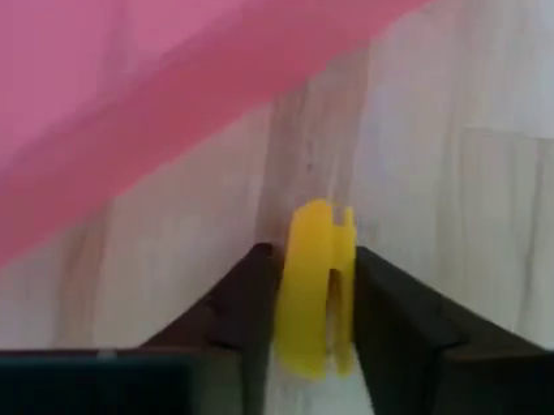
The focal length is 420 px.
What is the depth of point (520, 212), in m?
0.102
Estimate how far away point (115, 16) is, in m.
0.097
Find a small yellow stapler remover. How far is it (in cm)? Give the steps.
Location: (310, 270)
Opposite edges: (312, 379), (317, 199)
Span in pixels = √((317 − 312)² + (379 − 199)²) = 180 px
Real span ≈ 3.7 cm
Distance = focal length × real span / span in pixels = 420 × 3.7 / 180 = 8.6 cm
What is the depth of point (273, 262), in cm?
9.5
